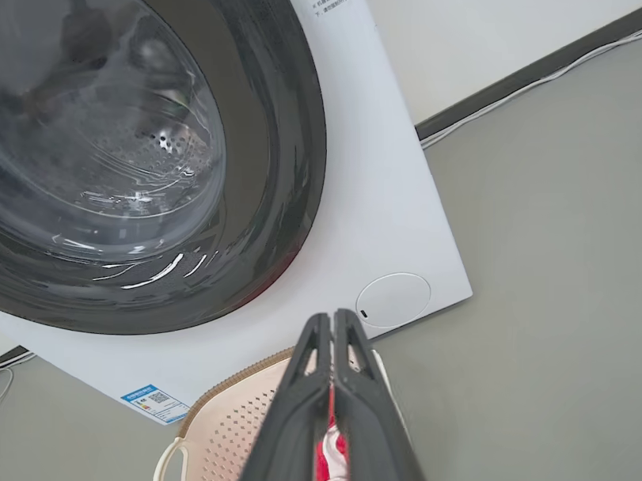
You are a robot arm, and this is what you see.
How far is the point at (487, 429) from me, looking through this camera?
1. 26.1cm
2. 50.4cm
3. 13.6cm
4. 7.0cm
2

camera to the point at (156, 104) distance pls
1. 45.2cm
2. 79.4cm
1

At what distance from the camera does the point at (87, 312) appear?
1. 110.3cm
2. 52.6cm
2

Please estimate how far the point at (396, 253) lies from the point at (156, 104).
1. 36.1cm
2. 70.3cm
1

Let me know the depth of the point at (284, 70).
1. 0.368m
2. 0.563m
1

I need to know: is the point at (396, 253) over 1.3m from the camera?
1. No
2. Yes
1

